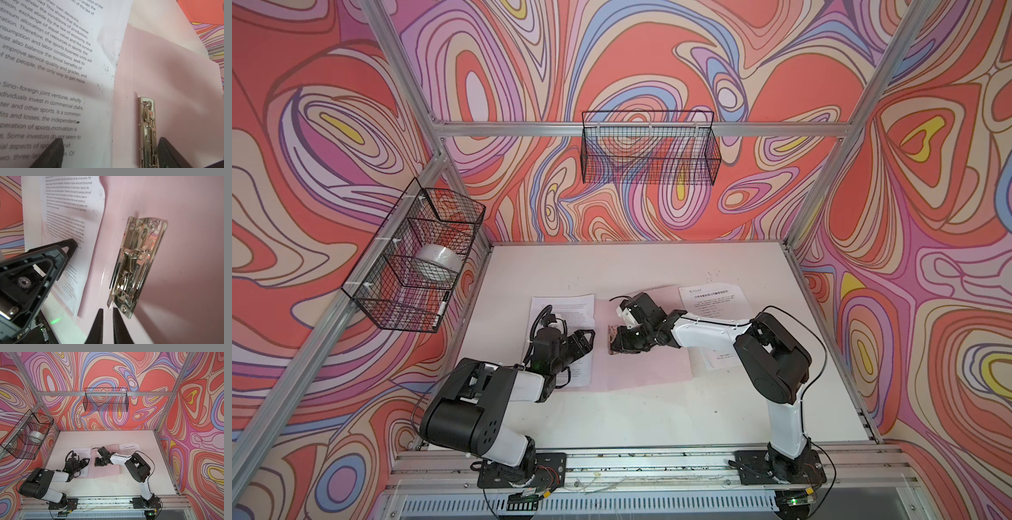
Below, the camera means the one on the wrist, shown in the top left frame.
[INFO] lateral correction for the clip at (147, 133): Right.
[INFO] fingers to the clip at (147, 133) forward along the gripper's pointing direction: 5.6 cm.
